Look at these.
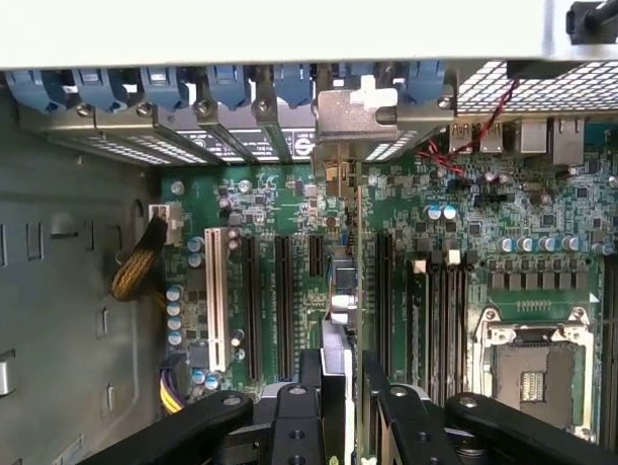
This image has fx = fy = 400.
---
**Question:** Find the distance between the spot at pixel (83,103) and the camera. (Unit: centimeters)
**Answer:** 13.3 centimetres

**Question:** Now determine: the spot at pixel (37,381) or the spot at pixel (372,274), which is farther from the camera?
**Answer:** the spot at pixel (372,274)

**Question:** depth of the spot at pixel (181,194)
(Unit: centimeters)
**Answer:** 24.6 centimetres

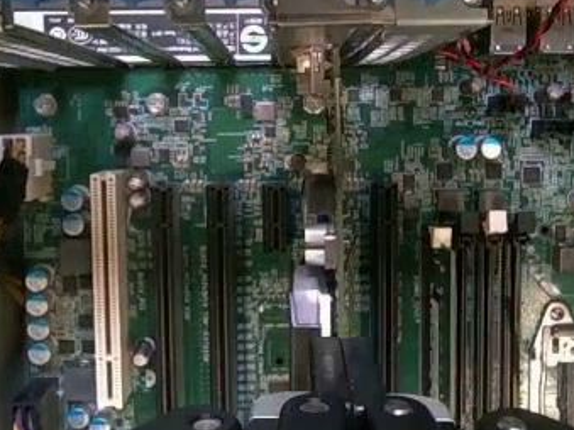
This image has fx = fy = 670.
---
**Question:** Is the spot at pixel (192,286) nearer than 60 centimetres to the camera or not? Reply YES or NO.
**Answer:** YES

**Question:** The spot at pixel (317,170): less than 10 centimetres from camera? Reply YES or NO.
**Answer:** NO

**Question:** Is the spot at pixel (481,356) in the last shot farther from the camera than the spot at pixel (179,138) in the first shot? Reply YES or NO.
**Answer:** YES

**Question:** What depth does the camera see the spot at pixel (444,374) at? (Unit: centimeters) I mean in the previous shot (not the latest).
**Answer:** 24.6 centimetres

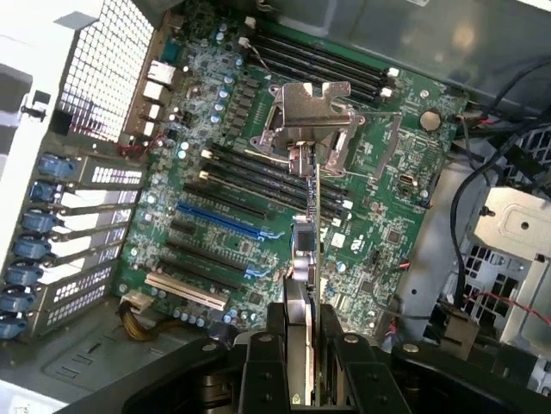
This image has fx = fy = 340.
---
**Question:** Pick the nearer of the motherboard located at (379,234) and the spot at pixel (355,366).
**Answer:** the spot at pixel (355,366)

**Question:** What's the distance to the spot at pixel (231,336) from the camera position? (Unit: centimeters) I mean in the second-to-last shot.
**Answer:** 25.7 centimetres

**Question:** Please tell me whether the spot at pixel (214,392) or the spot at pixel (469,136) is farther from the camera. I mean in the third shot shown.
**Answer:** the spot at pixel (469,136)

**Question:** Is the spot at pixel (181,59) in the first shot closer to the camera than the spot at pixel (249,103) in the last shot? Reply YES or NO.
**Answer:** YES

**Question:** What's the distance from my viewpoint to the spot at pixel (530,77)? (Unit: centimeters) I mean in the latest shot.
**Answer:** 27.5 centimetres

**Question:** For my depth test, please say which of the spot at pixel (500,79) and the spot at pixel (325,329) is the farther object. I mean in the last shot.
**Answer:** the spot at pixel (500,79)

